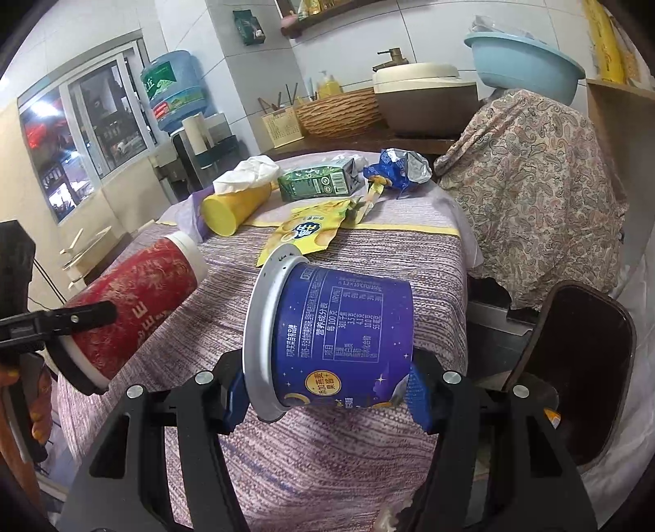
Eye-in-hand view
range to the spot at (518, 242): 0.50 m.
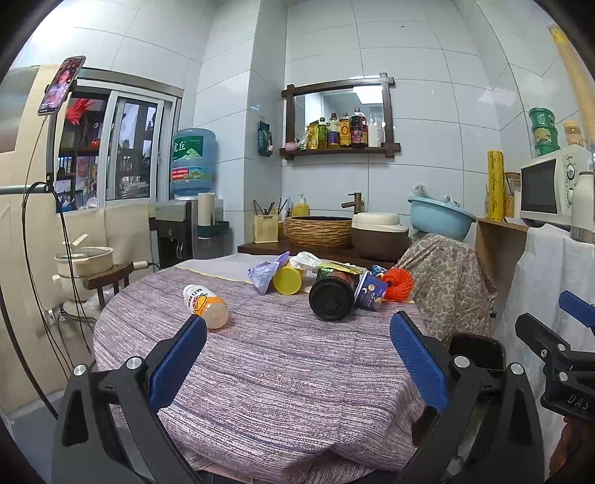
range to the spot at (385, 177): 1.25 m.
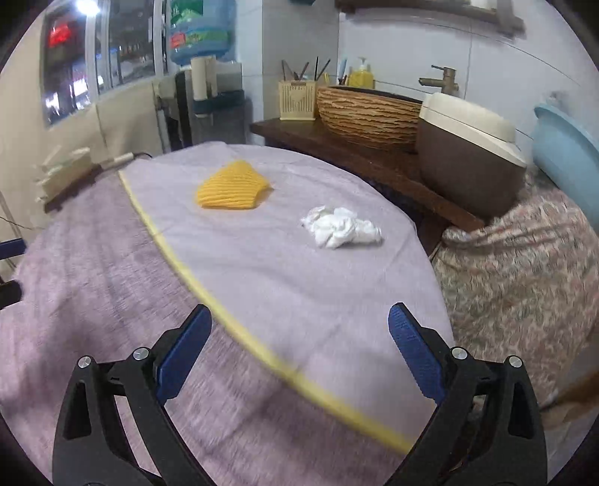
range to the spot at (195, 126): 0.76 m.
